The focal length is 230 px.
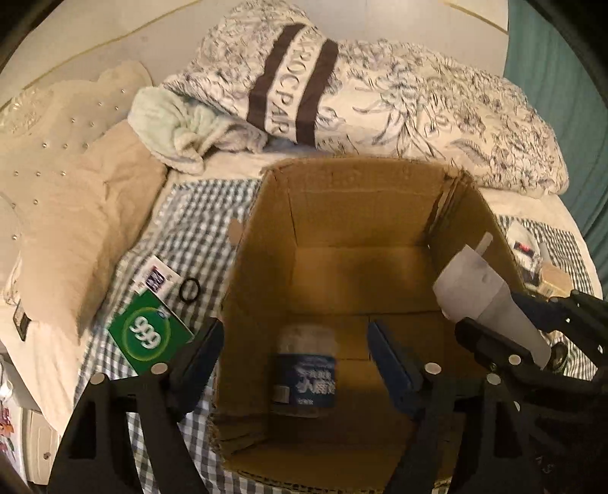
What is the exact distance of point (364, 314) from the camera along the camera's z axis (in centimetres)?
27.3

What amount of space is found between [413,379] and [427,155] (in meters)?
0.446

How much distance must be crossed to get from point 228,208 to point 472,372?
0.427 metres

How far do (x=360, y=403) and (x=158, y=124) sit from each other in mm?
626

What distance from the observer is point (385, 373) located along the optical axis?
0.278 ft

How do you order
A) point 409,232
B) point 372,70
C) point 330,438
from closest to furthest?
point 330,438 < point 409,232 < point 372,70

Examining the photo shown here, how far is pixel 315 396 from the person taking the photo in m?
0.176

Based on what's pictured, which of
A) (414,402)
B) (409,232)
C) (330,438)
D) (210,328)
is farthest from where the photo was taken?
(409,232)

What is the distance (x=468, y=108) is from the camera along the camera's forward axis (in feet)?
1.087

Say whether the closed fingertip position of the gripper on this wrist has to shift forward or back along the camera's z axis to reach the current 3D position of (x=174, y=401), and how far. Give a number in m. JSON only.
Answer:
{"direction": "back", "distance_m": 0.072}

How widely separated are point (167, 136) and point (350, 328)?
1.674ft

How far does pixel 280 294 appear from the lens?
0.824 feet

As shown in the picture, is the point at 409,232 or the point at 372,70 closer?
the point at 409,232

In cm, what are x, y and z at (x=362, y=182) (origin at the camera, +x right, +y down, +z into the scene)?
(7.3, -8.4, 23.7)

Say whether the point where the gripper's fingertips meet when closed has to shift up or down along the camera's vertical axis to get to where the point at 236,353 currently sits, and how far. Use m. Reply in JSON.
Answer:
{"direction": "down", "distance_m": 0.025}

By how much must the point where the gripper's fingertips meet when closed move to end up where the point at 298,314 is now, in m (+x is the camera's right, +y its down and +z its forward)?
(0.005, 0.031, 0.150)

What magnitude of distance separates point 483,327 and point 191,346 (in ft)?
0.466

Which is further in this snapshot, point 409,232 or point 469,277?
point 409,232

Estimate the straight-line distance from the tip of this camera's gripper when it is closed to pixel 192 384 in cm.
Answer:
7.1

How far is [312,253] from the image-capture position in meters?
0.329

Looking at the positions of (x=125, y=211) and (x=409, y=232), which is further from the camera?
(x=125, y=211)

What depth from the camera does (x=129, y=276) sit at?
307 millimetres

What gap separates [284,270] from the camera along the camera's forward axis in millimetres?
269

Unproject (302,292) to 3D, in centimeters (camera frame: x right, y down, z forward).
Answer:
(1.0, 4.0, 29.7)

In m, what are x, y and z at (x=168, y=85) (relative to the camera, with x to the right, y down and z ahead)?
(-0.312, -0.435, 0.396)

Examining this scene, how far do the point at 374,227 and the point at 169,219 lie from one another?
359mm

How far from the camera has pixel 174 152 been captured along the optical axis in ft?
1.376
